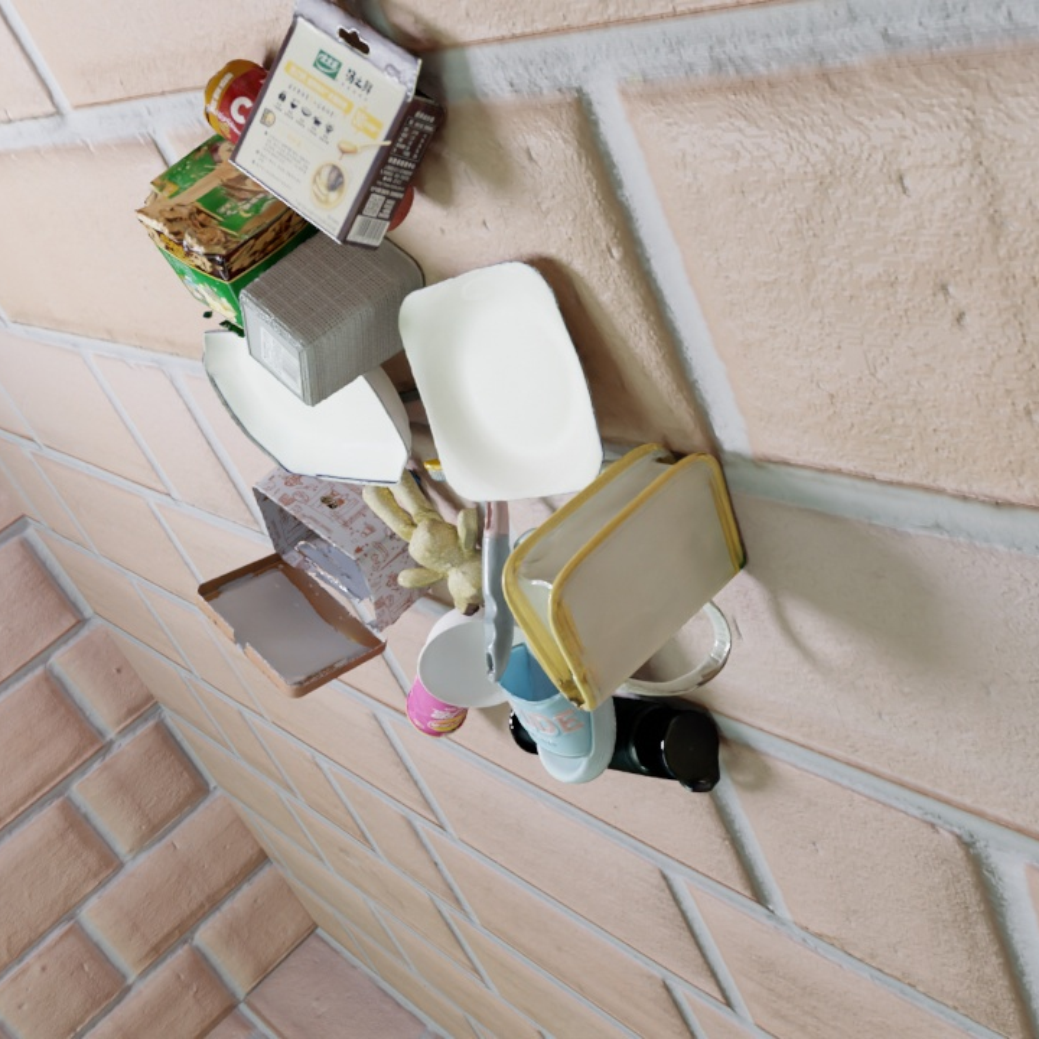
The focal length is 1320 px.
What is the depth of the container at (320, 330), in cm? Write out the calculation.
Endpoints: (258, 364), (410, 255)
Real span ≈ 14.2 cm
Apparent span = √((410 − 258)² + (364 − 255)²) = 187 px
Depth = focal length × real span ÷ apparent span = 1320 × 14.2 ÷ 187 = 100.2 cm
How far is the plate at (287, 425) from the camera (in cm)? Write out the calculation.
Endpoints: (213, 388), (412, 436)
Real span ≈ 18.0 cm
Apparent span = √((412 − 213)² + (436 − 388)²) = 205 px
Depth = focal length × real span ÷ apparent span = 1320 × 18.0 ÷ 205 = 115.9 cm
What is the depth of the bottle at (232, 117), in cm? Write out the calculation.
Endpoints: (209, 78), (397, 229)
Real span ≈ 17.0 cm
Apparent span = √((397 − 209)² + (229 − 78)²) = 241 px
Depth = focal length × real span ÷ apparent span = 1320 × 17.0 ÷ 241 = 93.1 cm
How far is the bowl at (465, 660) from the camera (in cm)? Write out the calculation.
Endpoints: (455, 611), (455, 706)
Real span ≈ 9.2 cm
Apparent span = 706 − 611 = 95 px
Depth = focal length × real span ÷ apparent span = 1320 × 9.2 ÷ 95 = 127.8 cm
